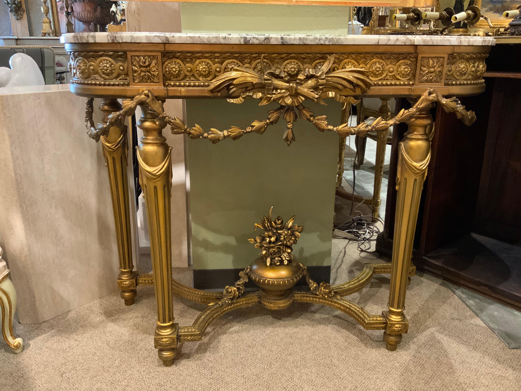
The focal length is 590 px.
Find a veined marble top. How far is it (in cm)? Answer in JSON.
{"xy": [269, 38], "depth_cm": 154.6}
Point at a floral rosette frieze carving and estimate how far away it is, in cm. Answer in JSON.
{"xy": [288, 64], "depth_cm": 158.9}
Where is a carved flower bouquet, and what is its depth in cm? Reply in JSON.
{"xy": [276, 239], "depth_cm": 198.6}
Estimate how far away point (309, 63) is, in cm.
160.4
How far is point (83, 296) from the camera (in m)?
2.164
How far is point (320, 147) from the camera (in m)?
2.123
